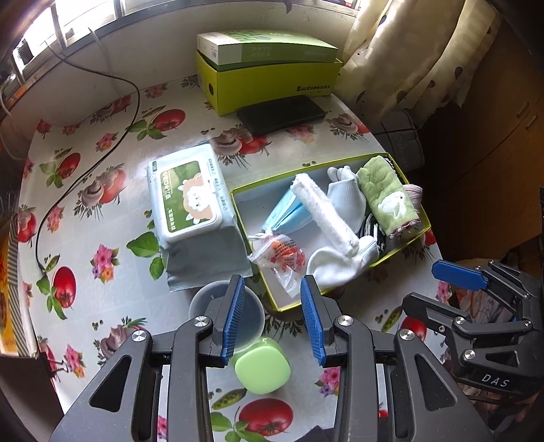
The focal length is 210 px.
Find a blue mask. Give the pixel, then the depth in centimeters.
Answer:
(285, 212), 24.7 centimeters

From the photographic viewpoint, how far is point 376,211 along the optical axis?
0.257 m

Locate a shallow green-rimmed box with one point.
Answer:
(340, 162)

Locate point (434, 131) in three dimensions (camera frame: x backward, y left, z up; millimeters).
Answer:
(-600, -683, 404)

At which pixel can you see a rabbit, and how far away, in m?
[389, 197], 0.240 m

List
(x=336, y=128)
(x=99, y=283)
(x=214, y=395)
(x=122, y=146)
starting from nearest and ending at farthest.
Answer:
(x=214, y=395) < (x=99, y=283) < (x=122, y=146) < (x=336, y=128)

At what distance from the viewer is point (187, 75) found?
0.371 metres

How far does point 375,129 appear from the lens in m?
0.577

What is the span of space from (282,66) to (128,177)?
0.323 metres

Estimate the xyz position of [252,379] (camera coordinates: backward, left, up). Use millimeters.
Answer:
(-154, 16, -139)

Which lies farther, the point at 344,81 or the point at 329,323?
the point at 344,81

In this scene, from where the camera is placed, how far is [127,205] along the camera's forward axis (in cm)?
25.8

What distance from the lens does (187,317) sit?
0.722 ft

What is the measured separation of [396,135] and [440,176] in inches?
12.14

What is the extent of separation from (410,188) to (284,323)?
256mm

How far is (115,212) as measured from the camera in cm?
25.1

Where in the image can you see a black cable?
(106, 155)

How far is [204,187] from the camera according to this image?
0.209 meters

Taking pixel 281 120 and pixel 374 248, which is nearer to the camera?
pixel 374 248

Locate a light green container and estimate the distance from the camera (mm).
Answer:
(263,367), 160 mm

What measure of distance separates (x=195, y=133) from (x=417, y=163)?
75.5 cm

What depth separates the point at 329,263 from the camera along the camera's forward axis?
0.693 ft

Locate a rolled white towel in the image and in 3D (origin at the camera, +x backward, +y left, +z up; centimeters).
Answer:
(324, 212), at (-21.0, -5.6, 1.6)
